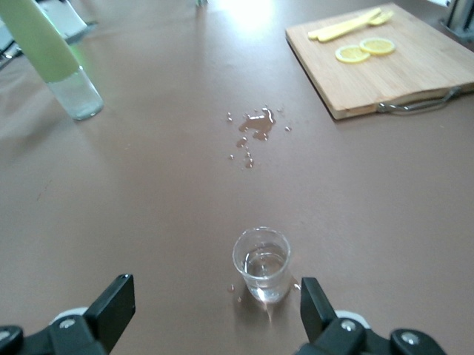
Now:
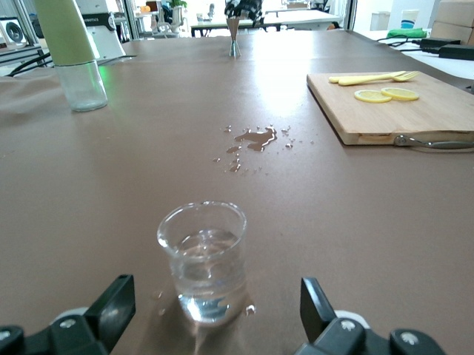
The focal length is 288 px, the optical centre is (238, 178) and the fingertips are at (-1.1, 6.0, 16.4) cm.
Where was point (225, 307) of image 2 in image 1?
[279, 290]
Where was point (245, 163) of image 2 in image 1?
[256, 157]
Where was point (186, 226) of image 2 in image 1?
[246, 246]
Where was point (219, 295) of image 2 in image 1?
[274, 285]
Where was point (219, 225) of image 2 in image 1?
[267, 240]
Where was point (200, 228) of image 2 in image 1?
[255, 244]
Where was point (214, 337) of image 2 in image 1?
[277, 309]
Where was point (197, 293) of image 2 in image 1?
[262, 286]
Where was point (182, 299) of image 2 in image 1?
[252, 289]
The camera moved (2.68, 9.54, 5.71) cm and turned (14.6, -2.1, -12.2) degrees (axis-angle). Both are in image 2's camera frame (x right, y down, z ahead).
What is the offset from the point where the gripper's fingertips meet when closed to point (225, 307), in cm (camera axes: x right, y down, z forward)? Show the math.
In image 1: (279, 290)
Lens distortion: small
Corrected for the turn = (279, 290) rotated by (-14.6, 2.1, 12.2) degrees = (260, 395)
Parallax in y = 395 - 307 = 88 px
Pixels from centre = 395 - 178 = 217 px
Depth = (focal length × move down - pixels from centre × move ahead) / parallax = (288 × 9.54 - 217 × 5.71) / 88 = (2747.52 - 1239.07) / 88 = 1508.45 / 88 = 17.1 cm
Right of the camera = (x - centre x) × depth / focal length = (225 - 238) × 17.1 / 288 = -0.8 cm
Down from the camera = (y - centre y) × depth / focal length = (307 - 178) × 17.1 / 288 = 7.7 cm
From the fingertips = (right, down, depth) - fingertips = (-0.8, 7.7, 17.1) - (-1.1, 6.0, 16.4) = (0.3, 1.7, 0.7) cm
Is that point where the fingertips would close? no
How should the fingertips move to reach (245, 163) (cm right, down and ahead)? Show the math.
In image 1: (256, 157)
Lens distortion: small
Corrected for the turn = (256, 157) rotated by (-14.6, 2.1, 12.2) degrees = (263, 236)
Parallax in y = 236 - 163 = 73 px
Pixels from centre = 236 - 178 = 58 px
Depth = (focal length × move down - pixels from centre × move ahead) / parallax = (288 × 9.54 - 58 × 5.71) / 73 = (2747.52 - 331.18) / 73 = 2416.34 / 73 = 33.1 cm
Right of the camera = (x - centre x) × depth / focal length = (245 - 238) × 33.1 / 288 = 0.8 cm
Down from the camera = (y - centre y) × depth / focal length = (163 - 178) × 33.1 / 288 = -1.7 cm
From the fingertips = (right, down, depth) - fingertips = (0.8, -1.7, 33.1) - (-1.1, 6.0, 16.4) = (1.9, -7.7, 16.7) cm
Is that point where the fingertips would close? no
